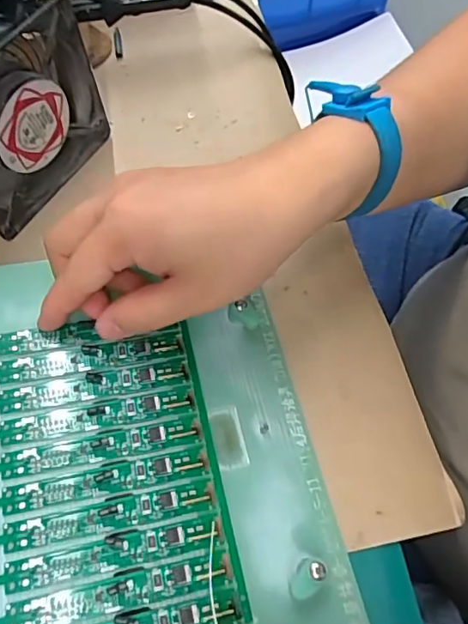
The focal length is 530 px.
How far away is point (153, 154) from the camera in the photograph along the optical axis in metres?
0.395

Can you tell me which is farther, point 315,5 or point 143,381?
point 315,5

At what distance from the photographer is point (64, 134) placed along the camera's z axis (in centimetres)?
35.4

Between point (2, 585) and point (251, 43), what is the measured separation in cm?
42.9

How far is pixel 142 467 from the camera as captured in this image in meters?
0.276

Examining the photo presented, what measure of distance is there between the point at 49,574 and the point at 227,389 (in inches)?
4.99

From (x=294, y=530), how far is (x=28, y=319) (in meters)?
0.185

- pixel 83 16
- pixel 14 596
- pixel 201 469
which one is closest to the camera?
pixel 14 596

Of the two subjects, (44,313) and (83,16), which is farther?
(83,16)

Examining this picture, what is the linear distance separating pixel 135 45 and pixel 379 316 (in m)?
0.308

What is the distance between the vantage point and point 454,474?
320 mm

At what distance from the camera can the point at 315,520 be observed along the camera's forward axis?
0.279m

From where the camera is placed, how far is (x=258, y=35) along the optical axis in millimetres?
436

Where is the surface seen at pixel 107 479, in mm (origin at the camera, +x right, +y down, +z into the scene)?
(-65, 85, 271)

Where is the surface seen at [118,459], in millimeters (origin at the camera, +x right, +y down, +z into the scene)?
(-61, 76, 276)

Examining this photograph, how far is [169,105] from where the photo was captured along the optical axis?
0.411 meters

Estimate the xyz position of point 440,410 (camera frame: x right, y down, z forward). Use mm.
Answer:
(124, 59, 330)

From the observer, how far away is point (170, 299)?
26.2 centimetres

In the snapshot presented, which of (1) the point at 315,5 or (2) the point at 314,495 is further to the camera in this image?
(1) the point at 315,5

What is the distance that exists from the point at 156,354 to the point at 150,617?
0.127 metres

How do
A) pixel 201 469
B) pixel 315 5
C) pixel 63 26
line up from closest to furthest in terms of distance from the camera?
1. pixel 201 469
2. pixel 63 26
3. pixel 315 5

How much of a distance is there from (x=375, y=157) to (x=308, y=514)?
19.0 cm

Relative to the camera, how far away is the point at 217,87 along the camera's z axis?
419 millimetres
